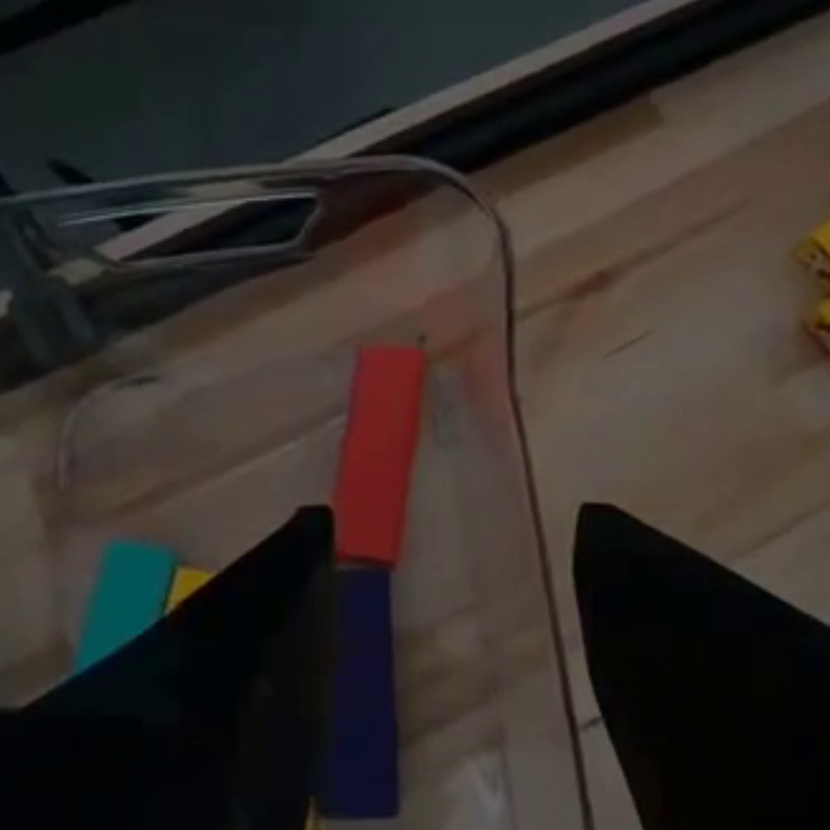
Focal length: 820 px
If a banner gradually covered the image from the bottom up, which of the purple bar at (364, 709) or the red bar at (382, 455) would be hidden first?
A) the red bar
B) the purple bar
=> B)
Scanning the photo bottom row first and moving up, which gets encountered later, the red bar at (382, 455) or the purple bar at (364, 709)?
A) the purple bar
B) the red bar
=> B)
